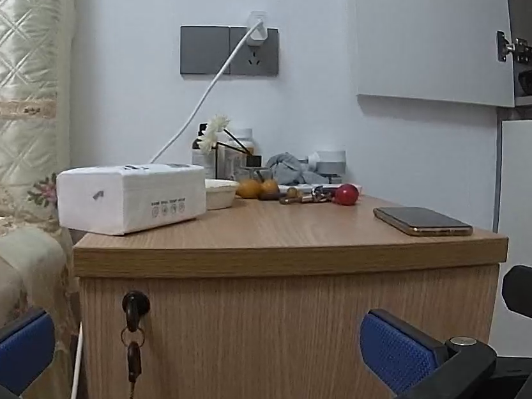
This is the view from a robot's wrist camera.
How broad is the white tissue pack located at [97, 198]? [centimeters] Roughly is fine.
6 centimeters

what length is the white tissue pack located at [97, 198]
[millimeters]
Somewhere around 153 millimeters.

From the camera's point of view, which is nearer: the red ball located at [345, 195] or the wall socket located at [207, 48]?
The red ball is nearer the lens.

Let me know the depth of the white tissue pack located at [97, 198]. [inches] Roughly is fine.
Roughly 16 inches.

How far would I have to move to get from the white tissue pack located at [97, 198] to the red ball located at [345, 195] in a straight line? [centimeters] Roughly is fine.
Looks like 35 centimeters.

